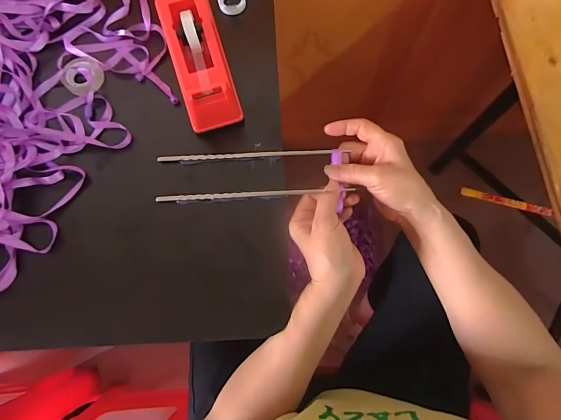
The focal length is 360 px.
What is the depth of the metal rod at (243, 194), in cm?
41.4
